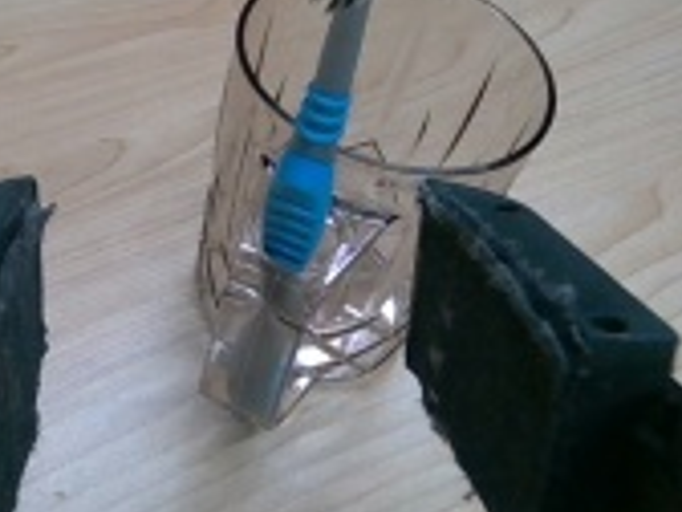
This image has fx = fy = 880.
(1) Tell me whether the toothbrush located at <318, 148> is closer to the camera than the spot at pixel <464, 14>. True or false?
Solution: true
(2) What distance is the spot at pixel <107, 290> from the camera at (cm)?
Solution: 27.3 centimeters
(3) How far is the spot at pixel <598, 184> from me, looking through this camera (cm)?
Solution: 36.2 centimeters
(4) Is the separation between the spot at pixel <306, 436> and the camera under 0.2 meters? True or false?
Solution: false
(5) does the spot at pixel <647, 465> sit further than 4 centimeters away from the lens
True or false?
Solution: true
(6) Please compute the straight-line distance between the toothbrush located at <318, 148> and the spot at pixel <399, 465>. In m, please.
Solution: 0.132 meters
